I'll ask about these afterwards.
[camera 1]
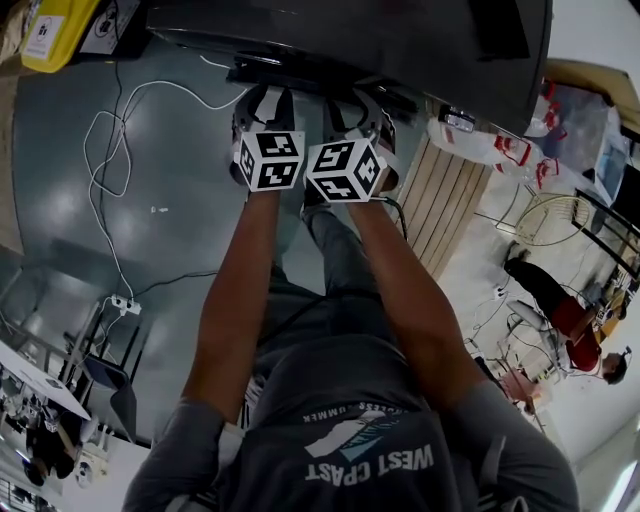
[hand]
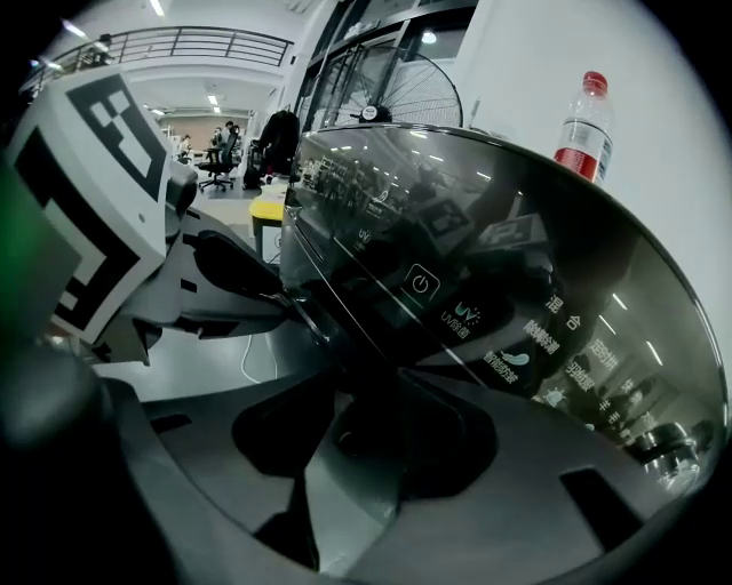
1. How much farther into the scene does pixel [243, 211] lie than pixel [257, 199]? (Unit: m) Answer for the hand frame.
1.03 metres more distance.
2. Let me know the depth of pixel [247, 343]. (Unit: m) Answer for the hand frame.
0.74 metres.
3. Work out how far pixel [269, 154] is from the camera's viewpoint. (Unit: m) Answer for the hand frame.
Estimated at 2.04 metres.
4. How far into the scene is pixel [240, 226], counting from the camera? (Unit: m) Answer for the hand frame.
Looks like 1.51 metres.
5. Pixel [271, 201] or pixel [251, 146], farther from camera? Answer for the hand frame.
Pixel [251, 146], it's more distant.
